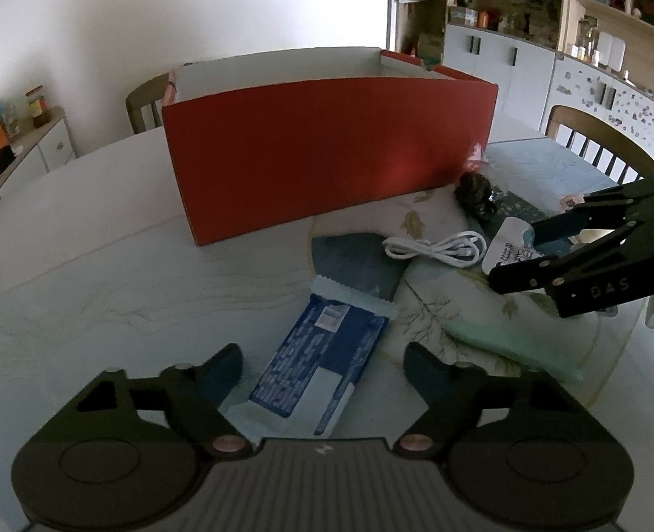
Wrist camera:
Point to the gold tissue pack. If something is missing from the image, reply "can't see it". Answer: can't see it
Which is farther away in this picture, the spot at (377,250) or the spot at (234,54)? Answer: spot at (234,54)
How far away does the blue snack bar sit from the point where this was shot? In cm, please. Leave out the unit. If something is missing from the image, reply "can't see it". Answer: 14.1
